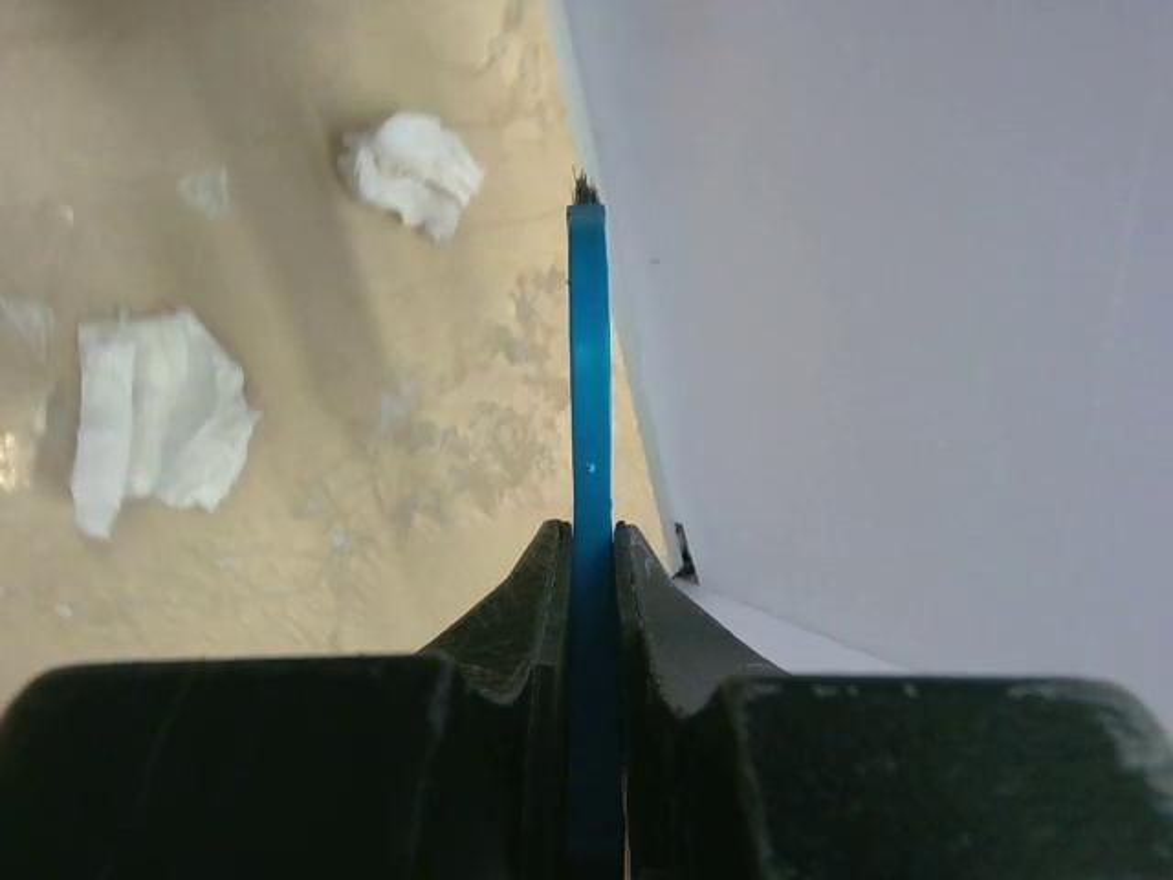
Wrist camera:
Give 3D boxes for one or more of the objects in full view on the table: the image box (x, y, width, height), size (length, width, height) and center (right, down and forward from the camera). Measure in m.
1. crumpled white tissue: [70, 310, 188, 229]; [0.064, 0.054, 0.026]; [-0.139, -0.008, 0.237] m
2. crumpled white tissue: [337, 112, 147, 130]; [0.057, 0.035, 0.026]; [-0.067, -0.106, 0.290] m

